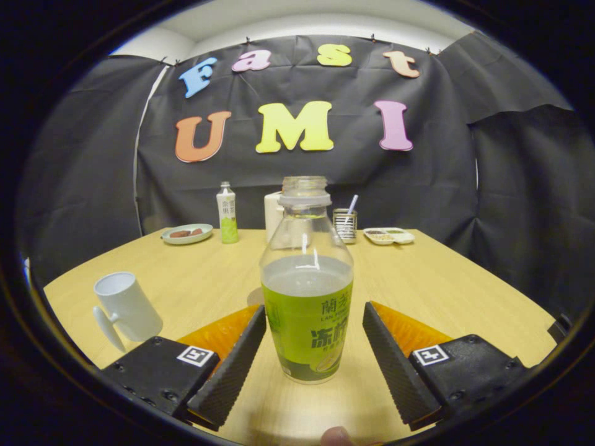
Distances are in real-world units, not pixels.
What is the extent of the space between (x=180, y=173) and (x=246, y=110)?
45.8 cm

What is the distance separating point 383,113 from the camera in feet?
2.153

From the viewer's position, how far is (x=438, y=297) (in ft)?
0.795

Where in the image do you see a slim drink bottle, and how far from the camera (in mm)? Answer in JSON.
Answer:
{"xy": [227, 214], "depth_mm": 587}

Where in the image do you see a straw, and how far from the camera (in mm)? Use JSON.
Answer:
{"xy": [353, 203], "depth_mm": 614}

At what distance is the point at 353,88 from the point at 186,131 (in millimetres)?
827

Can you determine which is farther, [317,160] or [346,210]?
[317,160]

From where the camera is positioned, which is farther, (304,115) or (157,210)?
(157,210)

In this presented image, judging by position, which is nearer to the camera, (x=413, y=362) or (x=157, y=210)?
(x=413, y=362)

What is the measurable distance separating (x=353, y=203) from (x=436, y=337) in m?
0.570

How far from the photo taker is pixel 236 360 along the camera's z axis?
0.244 feet

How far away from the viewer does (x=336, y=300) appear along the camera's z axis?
0.103m

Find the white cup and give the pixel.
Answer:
(126,308)

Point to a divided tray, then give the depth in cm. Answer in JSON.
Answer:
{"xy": [389, 235], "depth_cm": 56.0}

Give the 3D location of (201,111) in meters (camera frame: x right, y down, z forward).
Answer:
(-0.497, -0.635, 0.757)

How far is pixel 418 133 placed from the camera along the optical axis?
2.119ft

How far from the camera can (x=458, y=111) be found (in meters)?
0.555

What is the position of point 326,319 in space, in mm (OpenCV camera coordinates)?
(15, 64, 102)

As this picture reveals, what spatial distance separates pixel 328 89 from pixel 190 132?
0.688 meters

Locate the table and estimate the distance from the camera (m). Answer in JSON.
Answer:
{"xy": [447, 279], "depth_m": 0.292}

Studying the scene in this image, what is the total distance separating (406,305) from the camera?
241 millimetres

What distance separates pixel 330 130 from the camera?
718 millimetres

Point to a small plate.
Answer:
(188, 234)
